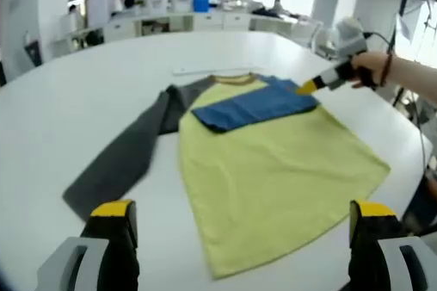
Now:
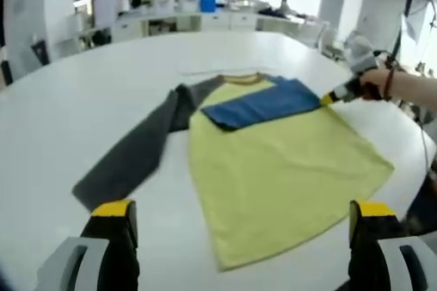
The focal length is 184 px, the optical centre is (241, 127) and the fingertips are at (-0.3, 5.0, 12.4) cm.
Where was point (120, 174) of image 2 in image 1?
[108, 179]
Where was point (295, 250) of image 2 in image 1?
[290, 256]
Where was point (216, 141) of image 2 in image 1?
[207, 144]
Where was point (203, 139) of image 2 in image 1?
[193, 142]
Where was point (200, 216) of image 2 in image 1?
[191, 222]
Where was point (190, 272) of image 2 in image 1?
[183, 280]
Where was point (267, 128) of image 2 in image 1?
[260, 130]
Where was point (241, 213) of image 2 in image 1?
[233, 217]
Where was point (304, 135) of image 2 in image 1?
[299, 136]
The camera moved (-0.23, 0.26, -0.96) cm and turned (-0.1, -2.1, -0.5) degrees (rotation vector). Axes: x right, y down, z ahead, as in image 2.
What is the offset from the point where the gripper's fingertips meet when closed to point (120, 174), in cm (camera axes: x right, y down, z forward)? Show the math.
Match in image 1: (108, 179)
Lens distortion: too large to triangulate
Estimated depth ≈ 22.7 cm
Right of the camera ≈ -18.4 cm
Down from the camera ≈ 7.2 cm
Offset = (right, down, depth) - fingertips = (-18.4, 7.2, 22.7) - (-0.3, 5.0, 12.4) = (-18.1, 2.2, 10.3) cm
Would closing now pinch that exact spot? no
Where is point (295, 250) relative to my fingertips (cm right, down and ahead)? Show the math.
Match in image 1: (290, 256)
Lens distortion: too large to triangulate
Estimated depth ≈ 17.7 cm
Right of the camera ≈ 6.4 cm
Down from the camera ≈ 14.8 cm
Offset = (right, down, depth) - fingertips = (6.4, 14.8, 17.7) - (-0.3, 5.0, 12.4) = (6.7, 9.8, 5.3) cm
Would closing now pinch that exact spot? no
